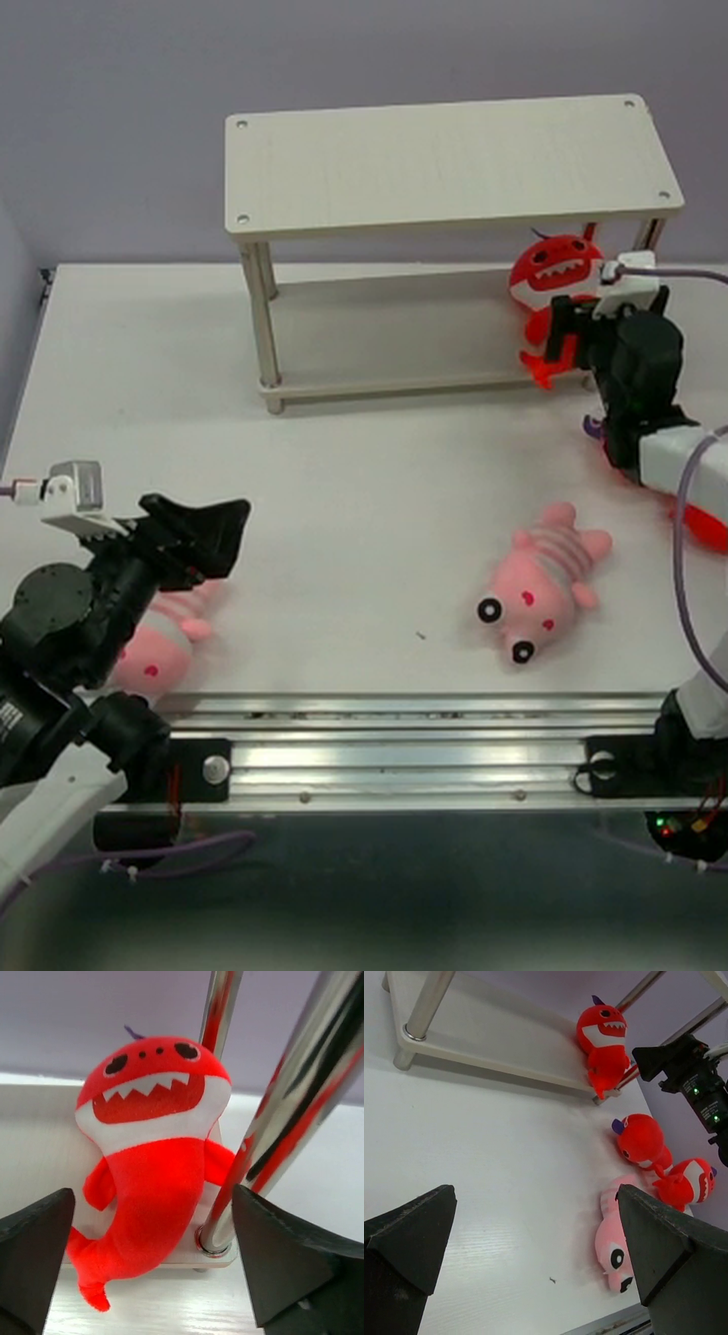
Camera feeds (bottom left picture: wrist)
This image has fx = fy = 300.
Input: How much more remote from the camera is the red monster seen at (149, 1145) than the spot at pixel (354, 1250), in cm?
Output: about 13.7 centimeters
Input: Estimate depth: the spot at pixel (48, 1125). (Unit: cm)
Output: about 29.9 centimeters
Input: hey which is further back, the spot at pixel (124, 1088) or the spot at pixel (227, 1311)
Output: the spot at pixel (227, 1311)
